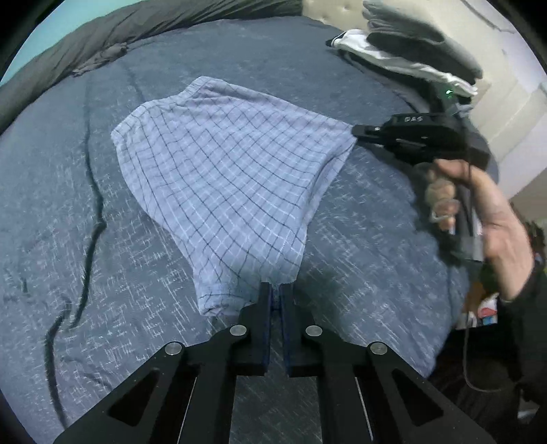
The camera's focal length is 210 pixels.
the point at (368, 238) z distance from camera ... 17.2 cm
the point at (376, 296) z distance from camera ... 15.2 cm
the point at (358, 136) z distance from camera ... 21.3 cm
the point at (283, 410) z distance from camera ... 11.2 cm
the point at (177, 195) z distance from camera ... 15.8 cm
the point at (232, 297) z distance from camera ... 13.1 cm
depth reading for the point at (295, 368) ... 7.1 cm
